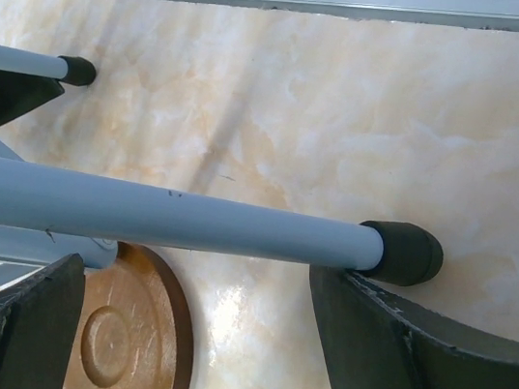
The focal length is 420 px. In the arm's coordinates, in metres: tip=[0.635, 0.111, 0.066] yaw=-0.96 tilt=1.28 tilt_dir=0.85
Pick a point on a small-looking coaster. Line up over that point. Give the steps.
Small-looking coaster: pixel (127, 384)
Where the gripper would land: (197, 261)
Error right in the picture ≈ -0.071 m
Error up in the picture ≈ -0.047 m
Picture right, in the arm's axes = (cos(yaw), sin(yaw)) = (cos(-0.96), sin(-0.96)) = (0.574, -0.819)
Picture up, in the arm's axes = (-sin(yaw), cos(yaw)) = (0.819, 0.574)
Move = error right · picture right + error up · picture up = -0.071 · (0.574, -0.819) + (-0.047) · (0.819, 0.574) = (-0.079, 0.031) m
Goal = tip + move = (0.635, 0.111) + (-0.079, 0.031) = (0.556, 0.142) m
Distance to move = √((-0.079)² + 0.031²) = 0.085 m
Lined up to begin with (within 0.02 m)? 0.085 ≥ 0.02, so no
